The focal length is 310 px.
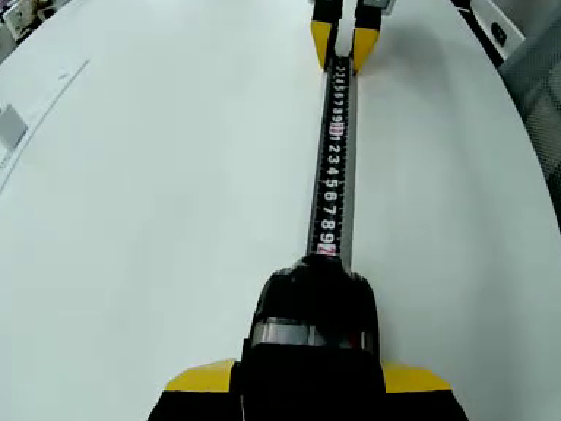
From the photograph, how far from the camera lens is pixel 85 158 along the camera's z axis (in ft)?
0.879

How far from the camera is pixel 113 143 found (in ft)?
0.885

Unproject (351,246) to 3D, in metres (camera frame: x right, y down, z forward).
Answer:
(0.044, 0.022, 0.190)

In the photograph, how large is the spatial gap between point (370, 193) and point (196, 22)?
1.211 feet

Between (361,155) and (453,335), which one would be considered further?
(361,155)

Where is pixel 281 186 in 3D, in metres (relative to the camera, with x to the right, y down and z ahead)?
(0.000, -0.017, 0.219)

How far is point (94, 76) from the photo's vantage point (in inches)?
13.99

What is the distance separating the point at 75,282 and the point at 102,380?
0.079m

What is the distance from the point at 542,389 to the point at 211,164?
0.291 meters

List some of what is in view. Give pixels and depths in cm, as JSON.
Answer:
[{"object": "case", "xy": [313, 347], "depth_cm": 8.1}, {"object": "blade", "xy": [330, 157], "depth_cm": 22.0}]

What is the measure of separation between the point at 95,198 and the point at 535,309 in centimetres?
35.2

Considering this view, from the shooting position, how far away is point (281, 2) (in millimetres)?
390

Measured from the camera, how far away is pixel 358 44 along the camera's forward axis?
24.8cm

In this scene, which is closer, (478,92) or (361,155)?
(361,155)

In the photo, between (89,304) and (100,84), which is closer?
(89,304)

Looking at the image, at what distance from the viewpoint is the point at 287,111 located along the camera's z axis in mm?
257

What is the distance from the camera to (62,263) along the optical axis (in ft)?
0.693

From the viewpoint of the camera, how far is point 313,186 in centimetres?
21.6
